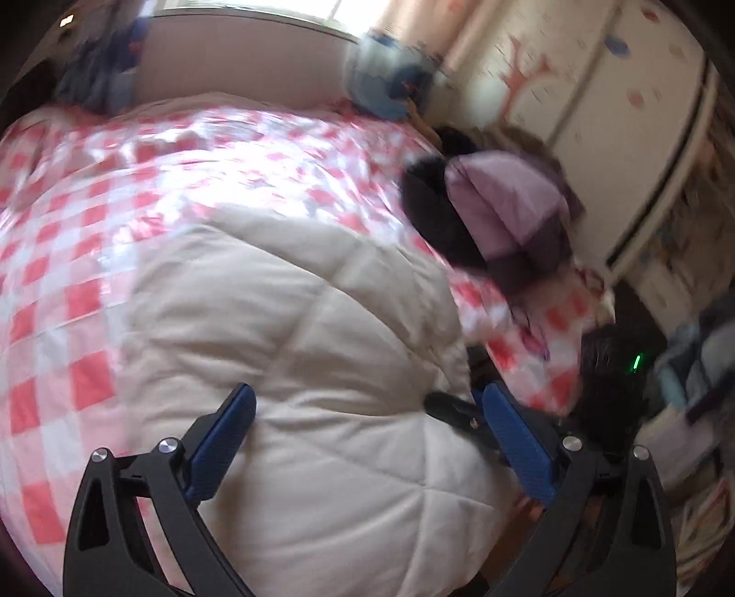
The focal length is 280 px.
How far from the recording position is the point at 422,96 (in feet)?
3.870

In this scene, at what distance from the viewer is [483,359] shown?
36.2cm

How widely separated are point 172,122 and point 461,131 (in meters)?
1.255

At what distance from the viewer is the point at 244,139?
2.094 feet

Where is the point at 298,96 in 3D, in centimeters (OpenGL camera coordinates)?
(-29.8, 92.6, -95.3)

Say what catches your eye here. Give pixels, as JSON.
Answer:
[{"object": "red-and-white checked sheet", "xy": [78, 257]}, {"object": "wardrobe", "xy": [611, 120]}]

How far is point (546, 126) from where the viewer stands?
3.295 feet

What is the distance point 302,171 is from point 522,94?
4.464ft

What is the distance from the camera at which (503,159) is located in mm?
501

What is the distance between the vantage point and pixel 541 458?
6.3 centimetres

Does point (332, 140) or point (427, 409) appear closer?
point (427, 409)

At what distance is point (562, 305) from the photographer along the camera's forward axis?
510 millimetres

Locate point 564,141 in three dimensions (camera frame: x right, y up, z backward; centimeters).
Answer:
(98.5, 83.4, -96.5)

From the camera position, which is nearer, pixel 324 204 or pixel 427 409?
pixel 427 409

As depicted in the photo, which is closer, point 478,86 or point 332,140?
point 332,140

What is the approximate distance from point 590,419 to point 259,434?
0.657ft

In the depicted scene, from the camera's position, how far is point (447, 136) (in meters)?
1.114

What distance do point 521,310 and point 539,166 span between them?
411 millimetres
